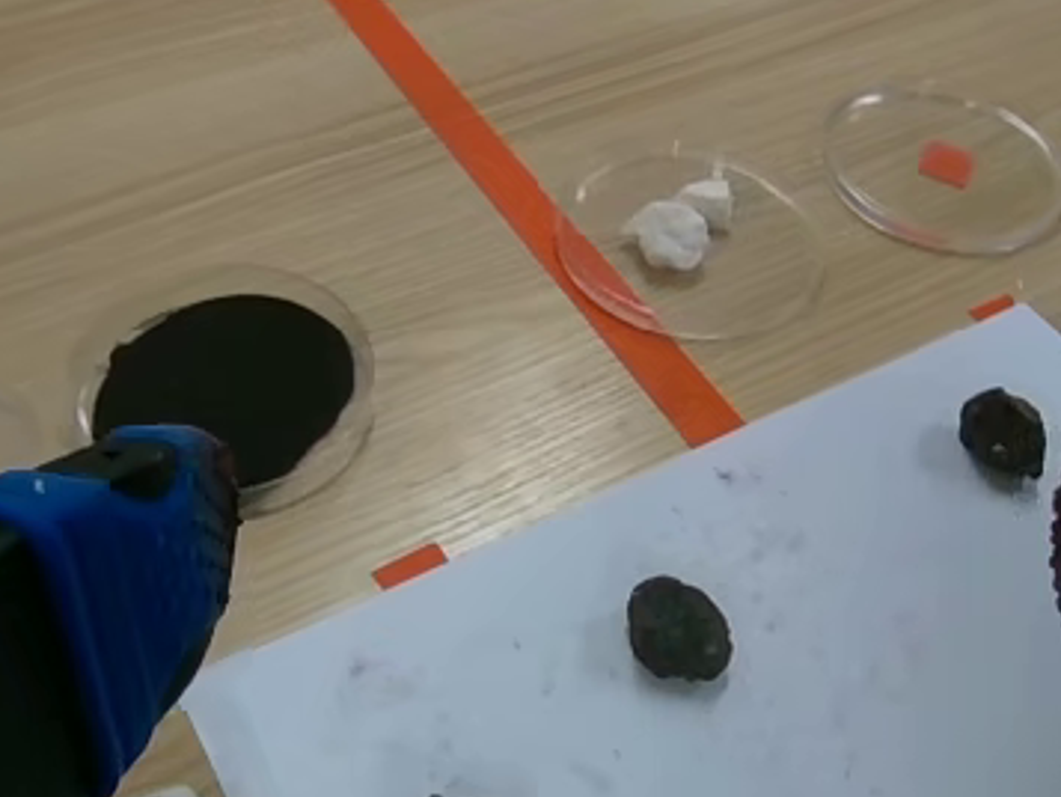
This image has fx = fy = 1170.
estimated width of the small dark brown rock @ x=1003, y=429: 23 millimetres
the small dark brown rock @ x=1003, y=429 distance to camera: 339 millimetres
